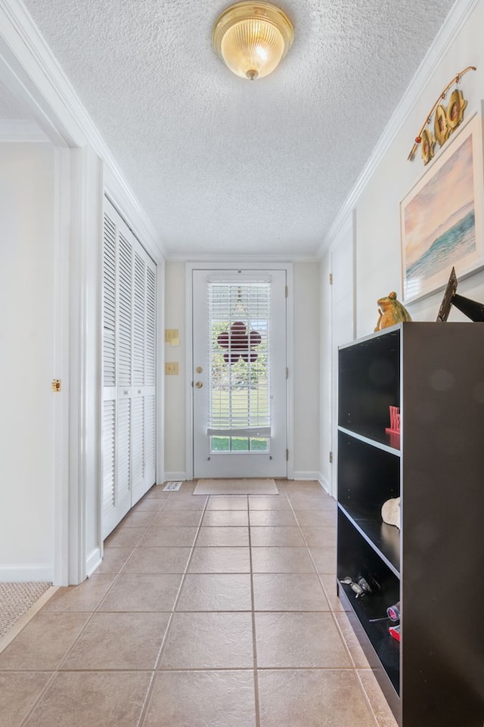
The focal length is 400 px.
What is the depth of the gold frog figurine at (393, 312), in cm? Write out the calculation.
Endpoints: (374, 330), (411, 318)
Actual size ≈ 14.2 cm
Apparent size = √((411 − 374)² + (330 − 318)²) = 39 px
Depth = focal length × actual size / apparent size = 400 × 14.2 / 39 = 145.6 cm
